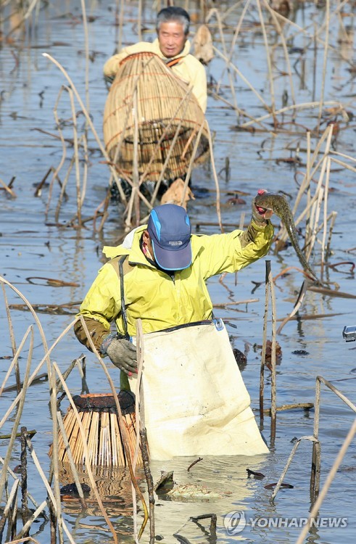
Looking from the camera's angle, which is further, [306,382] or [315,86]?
[315,86]

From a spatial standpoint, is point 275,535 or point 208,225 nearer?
point 275,535

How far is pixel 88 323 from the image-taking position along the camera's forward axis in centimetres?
948

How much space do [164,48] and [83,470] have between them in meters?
10.2

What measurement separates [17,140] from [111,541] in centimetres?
1738

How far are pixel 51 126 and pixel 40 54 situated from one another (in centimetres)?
1068

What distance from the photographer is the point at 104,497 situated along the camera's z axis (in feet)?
30.0

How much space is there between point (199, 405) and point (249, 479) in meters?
0.44

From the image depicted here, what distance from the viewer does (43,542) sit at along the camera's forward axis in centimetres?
828

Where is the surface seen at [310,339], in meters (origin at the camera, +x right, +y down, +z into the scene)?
(0.94, 0.48, 13.76)

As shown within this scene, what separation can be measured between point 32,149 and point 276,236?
808cm

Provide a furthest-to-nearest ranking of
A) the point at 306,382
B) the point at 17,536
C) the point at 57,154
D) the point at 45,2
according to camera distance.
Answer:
1. the point at 45,2
2. the point at 57,154
3. the point at 306,382
4. the point at 17,536

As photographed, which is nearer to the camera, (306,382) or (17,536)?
(17,536)

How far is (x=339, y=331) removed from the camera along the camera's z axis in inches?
553

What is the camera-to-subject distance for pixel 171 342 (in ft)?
30.8

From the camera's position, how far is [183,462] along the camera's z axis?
9586mm

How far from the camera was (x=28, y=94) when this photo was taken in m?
30.4

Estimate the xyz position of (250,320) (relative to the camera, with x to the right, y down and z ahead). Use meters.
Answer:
(0.53, 0.36, 14.39)

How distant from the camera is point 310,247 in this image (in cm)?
1578

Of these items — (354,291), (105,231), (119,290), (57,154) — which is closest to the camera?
(119,290)

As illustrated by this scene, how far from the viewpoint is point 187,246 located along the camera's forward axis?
374 inches

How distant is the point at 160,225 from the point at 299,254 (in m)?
0.69

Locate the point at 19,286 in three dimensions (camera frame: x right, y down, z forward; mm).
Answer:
(-1238, 111, 15281)
